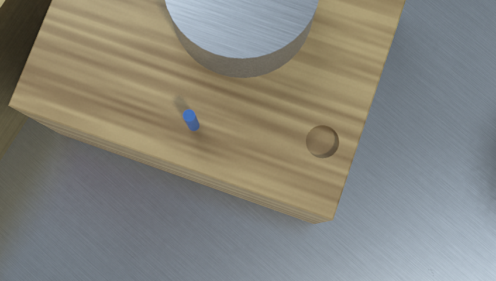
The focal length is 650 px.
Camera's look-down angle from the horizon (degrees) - 82°
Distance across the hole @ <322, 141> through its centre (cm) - 1.2 centimetres
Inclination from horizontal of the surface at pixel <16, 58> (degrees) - 90°
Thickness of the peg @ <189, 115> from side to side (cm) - 0.4 centimetres
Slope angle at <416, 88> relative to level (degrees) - 0°
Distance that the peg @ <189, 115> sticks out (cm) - 1.9 centimetres
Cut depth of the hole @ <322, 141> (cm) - 0.4 centimetres
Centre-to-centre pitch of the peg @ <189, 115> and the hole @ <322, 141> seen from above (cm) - 4.6 centimetres
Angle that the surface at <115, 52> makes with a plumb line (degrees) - 90°
